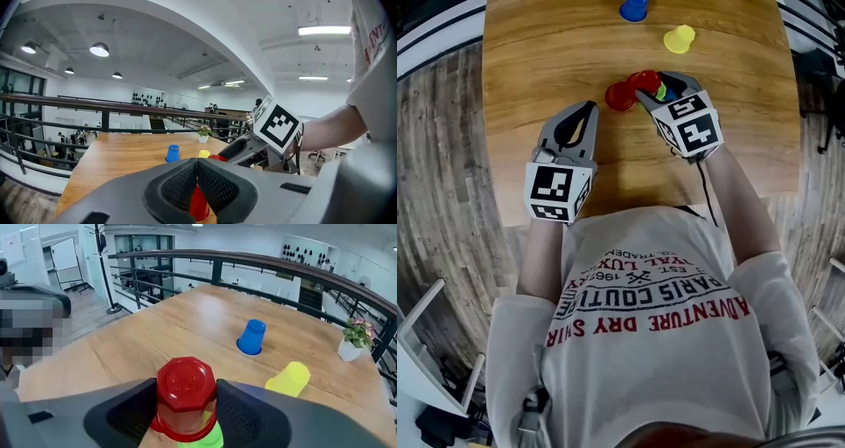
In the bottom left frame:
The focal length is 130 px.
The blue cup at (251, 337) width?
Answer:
2.2 inches
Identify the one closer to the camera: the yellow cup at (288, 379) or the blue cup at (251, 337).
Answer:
The yellow cup
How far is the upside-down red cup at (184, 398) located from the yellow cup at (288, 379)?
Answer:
8.0 inches
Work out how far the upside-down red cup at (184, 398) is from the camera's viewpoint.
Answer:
3.2 inches
